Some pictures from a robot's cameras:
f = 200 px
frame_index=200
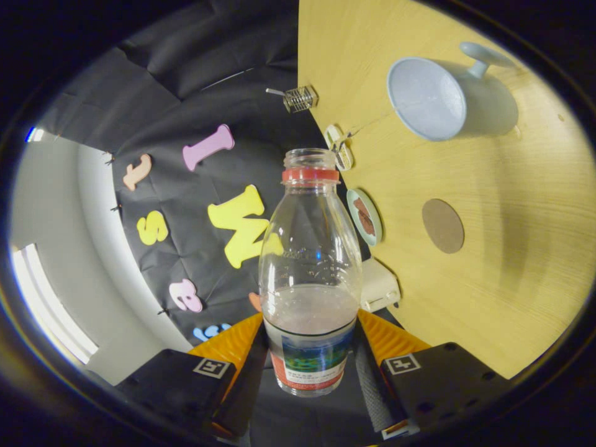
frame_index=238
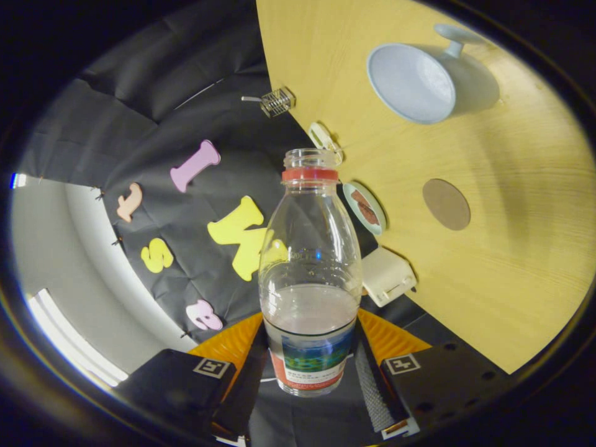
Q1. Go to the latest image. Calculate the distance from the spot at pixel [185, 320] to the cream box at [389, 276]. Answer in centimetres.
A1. About 133.9 cm apart.

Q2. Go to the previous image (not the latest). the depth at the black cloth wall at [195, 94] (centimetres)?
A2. Depth: 84.4 cm.

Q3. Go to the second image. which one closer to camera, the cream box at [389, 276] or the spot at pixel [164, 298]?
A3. The cream box at [389, 276], it seems.

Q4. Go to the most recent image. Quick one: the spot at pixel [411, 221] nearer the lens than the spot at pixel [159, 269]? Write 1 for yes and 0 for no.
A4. 1

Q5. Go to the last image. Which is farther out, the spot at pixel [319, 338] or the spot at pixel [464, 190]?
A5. The spot at pixel [464, 190] is deeper.

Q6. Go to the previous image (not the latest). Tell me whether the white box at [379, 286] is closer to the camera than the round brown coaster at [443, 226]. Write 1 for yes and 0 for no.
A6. 0

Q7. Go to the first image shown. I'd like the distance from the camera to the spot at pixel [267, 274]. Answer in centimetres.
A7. I'd say 10.1 cm.

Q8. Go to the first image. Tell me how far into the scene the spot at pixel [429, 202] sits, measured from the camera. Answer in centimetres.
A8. 29.4 cm, roughly.

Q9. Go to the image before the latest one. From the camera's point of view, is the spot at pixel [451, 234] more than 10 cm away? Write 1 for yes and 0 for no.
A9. 1

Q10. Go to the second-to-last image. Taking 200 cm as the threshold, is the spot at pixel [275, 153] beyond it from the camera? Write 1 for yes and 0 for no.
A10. 0

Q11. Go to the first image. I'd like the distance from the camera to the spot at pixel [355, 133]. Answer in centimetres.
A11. It's 46.0 cm away.

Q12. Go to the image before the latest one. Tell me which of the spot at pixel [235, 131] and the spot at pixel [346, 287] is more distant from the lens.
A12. Farther: the spot at pixel [235, 131]

